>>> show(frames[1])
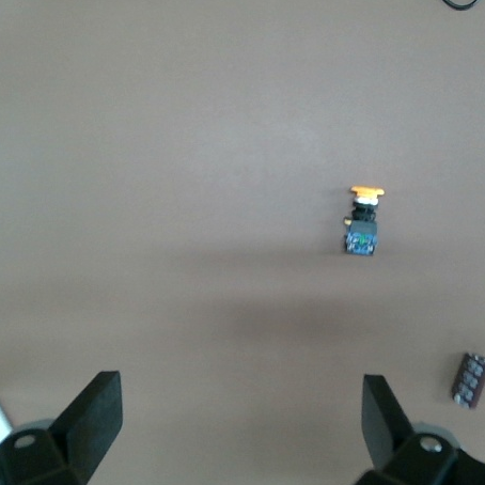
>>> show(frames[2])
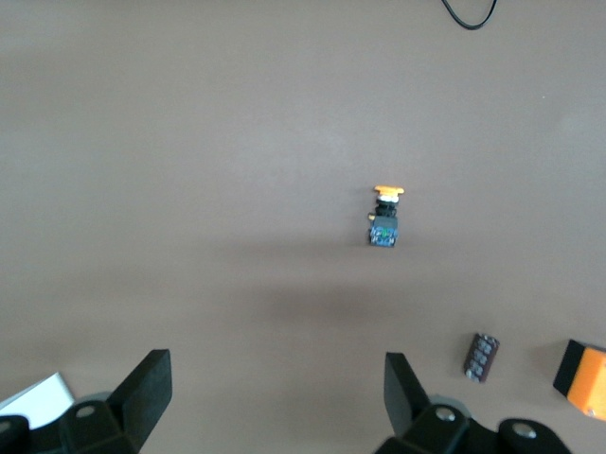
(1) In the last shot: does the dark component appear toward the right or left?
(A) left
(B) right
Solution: B
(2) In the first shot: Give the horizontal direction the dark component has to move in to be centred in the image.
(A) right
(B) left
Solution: B
